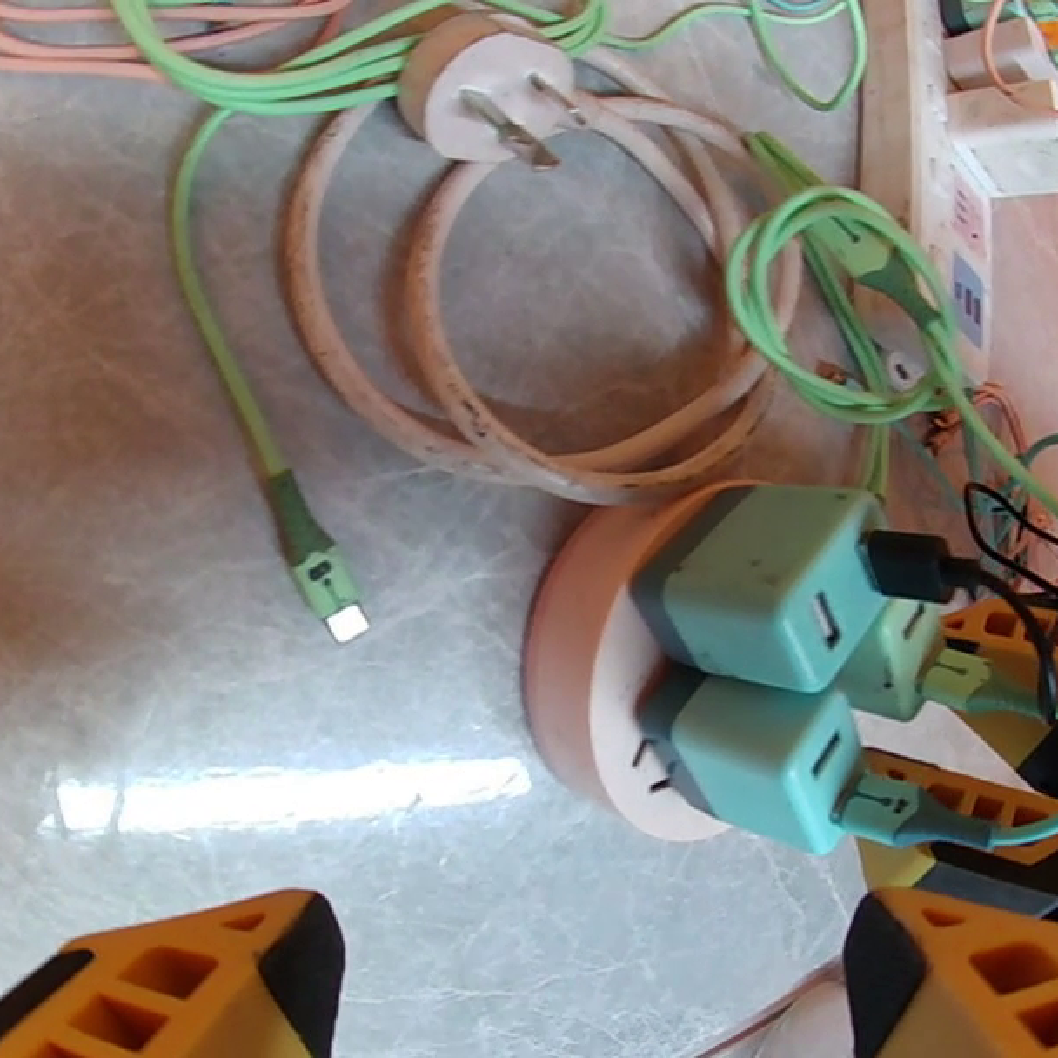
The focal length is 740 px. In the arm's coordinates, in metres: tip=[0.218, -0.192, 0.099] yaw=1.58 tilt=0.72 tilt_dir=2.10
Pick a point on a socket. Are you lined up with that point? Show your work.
Socket: pixel (576, 670)
Spot straight below the gripper: (355, 725)
Gap right in the picture ≈ 0.046 m
Gap up in the picture ≈ 0.012 m
Picture right, in the arm's axes = (cos(yaw), sin(yaw)) = (cos(1.58), sin(1.58)) = (-0.009, 1.000)
Picture up, in the arm's axes = (-sin(yaw), cos(yaw)) = (-1.000, -0.009)
Move = gap right × picture right + gap up × picture up = 0.046 × (-0.009, 1.000) + 0.012 × (-1.000, -0.009) = (-0.012, 0.046) m
Target = tip + move = (0.218, -0.192) + (-0.012, 0.046) = (0.206, -0.146) m
Distance to move = √((-0.012)² + 0.046²) = 0.048 m
Lined up (within 0.02 m)? 0.048 ≥ 0.02, so no
